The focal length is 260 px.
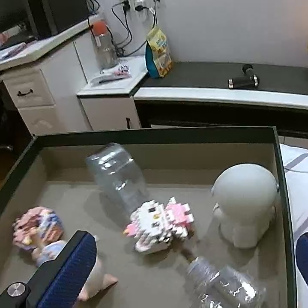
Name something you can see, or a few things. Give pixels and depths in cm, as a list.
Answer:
- dark-rimmed tray (287, 233): 15.1 cm

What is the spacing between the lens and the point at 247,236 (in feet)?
0.63

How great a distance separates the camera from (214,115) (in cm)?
104.1

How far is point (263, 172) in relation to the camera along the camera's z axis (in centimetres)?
17.6

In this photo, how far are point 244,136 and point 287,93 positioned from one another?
0.82m

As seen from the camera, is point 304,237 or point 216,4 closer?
point 304,237

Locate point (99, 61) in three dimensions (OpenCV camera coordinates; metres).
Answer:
(-0.299, -0.489, 1.327)

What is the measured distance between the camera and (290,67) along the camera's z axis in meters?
1.06

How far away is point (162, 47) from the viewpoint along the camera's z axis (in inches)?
46.24

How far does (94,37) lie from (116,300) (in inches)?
51.76

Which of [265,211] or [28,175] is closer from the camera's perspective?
[265,211]

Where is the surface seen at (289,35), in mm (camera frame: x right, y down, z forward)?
(593, -549, 999)

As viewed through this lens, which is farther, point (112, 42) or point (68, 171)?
point (112, 42)

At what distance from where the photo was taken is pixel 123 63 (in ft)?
4.34

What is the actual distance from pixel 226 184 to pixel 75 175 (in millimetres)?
201

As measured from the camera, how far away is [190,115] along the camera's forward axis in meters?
1.09

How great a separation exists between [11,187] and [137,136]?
155 mm

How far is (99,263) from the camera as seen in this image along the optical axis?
0.635 ft
